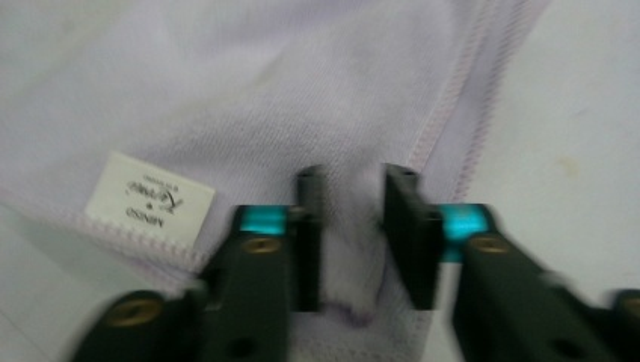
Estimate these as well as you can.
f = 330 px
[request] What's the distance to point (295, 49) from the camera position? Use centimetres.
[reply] 16.0 centimetres
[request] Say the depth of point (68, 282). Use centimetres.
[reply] 13.1 centimetres
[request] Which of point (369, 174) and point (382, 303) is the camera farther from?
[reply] point (369, 174)
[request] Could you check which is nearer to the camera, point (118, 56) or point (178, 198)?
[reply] point (178, 198)
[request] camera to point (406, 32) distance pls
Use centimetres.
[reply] 16.1 centimetres
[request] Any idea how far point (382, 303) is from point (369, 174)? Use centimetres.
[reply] 4.6 centimetres
